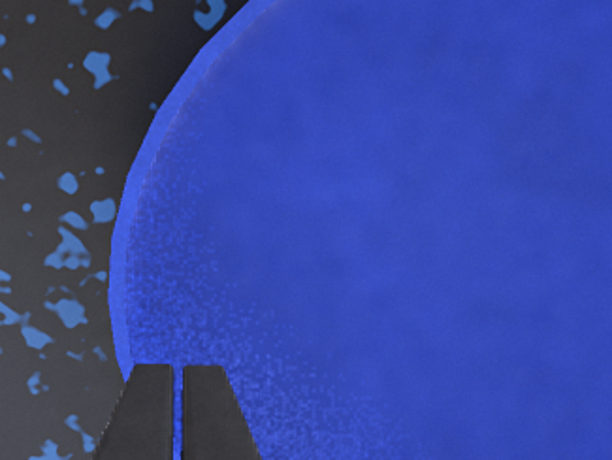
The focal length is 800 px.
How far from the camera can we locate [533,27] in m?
0.19

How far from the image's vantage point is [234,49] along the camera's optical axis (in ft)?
0.50

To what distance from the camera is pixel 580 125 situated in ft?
0.66

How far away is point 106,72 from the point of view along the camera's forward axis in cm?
18.3

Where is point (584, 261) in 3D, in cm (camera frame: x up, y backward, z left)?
(-0.8, -21.7, -6.9)

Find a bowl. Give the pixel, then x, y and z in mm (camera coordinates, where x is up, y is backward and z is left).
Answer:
[515, 223], at (2, -211, -51)

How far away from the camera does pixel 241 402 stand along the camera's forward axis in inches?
7.81

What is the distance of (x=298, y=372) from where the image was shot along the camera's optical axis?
211mm

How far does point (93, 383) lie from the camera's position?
0.711 ft

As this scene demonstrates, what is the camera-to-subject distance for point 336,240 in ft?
0.68
